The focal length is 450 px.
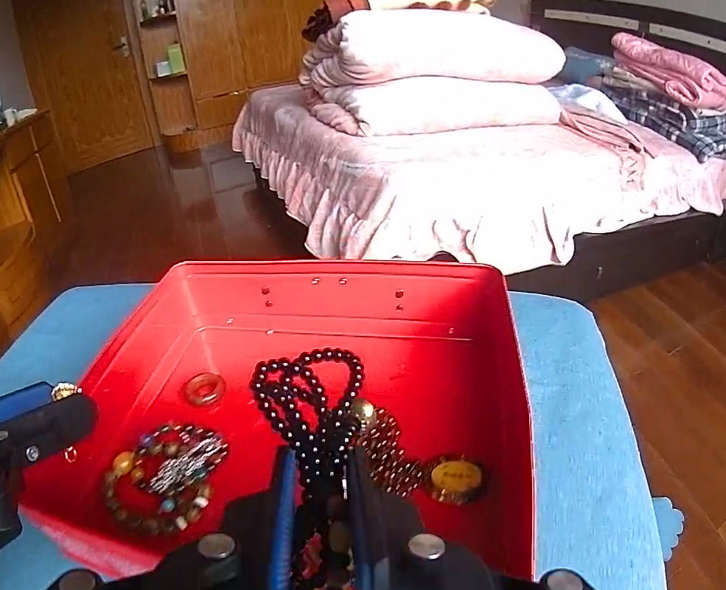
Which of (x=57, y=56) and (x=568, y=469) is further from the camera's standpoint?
(x=57, y=56)

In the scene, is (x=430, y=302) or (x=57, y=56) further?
(x=57, y=56)

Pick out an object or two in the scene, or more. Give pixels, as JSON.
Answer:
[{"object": "multicoloured bead bracelet", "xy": [155, 483]}, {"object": "black bead necklace", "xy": [311, 384]}]

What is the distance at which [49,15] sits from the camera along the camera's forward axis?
8.159 feet

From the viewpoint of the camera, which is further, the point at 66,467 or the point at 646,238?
the point at 646,238

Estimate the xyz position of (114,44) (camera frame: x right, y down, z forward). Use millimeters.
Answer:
(-1914, -2113, 2867)

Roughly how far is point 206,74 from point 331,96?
2.252 meters

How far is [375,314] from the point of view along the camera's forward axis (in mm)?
342

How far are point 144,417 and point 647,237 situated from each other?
4.513 ft

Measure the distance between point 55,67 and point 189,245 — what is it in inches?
102.95

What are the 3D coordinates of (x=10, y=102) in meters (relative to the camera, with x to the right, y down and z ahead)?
(-2.519, -1.551, 2.381)

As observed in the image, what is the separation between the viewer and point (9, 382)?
33.2 centimetres

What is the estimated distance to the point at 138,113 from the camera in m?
3.223

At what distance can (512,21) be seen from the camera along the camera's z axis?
277.4 cm

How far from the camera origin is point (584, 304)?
1.224 metres

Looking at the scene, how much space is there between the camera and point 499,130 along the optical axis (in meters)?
1.114

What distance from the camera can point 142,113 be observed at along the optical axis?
3241mm

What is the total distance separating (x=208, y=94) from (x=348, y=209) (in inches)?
101.00
